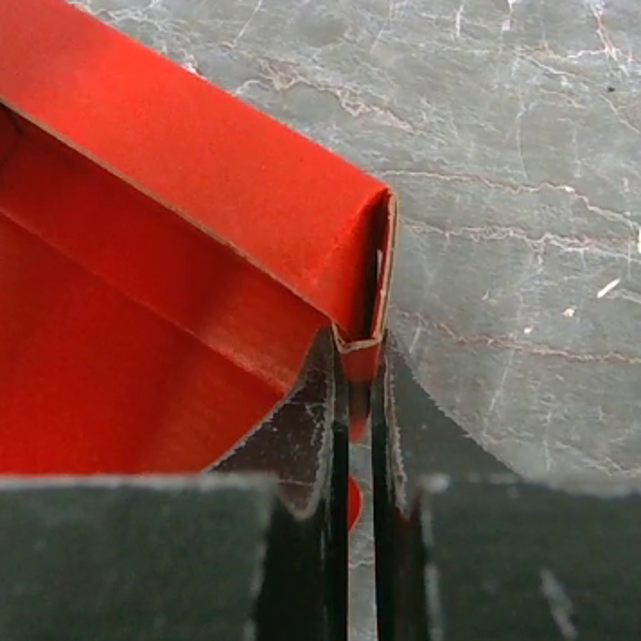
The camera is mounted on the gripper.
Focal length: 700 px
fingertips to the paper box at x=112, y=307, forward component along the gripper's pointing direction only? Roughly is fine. About 0.02 m.
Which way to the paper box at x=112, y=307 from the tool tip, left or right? Left.
